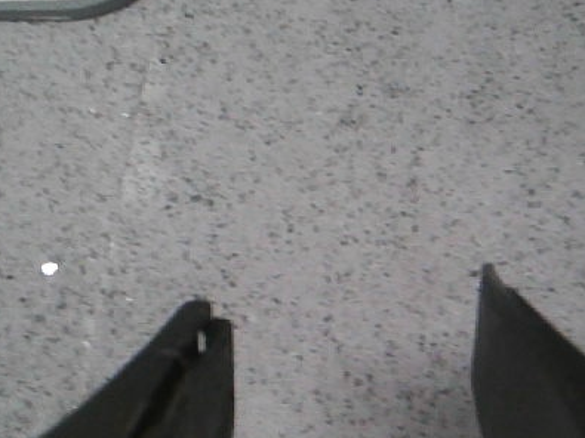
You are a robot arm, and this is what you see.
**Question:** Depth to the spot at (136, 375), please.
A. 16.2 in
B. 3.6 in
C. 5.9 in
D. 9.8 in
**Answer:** B

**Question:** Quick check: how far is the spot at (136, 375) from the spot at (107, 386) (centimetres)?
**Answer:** 0.4 cm

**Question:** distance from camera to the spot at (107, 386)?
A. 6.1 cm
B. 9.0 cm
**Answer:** B

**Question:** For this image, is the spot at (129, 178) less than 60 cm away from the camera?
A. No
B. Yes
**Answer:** B

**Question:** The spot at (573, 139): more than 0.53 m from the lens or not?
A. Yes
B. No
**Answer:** B

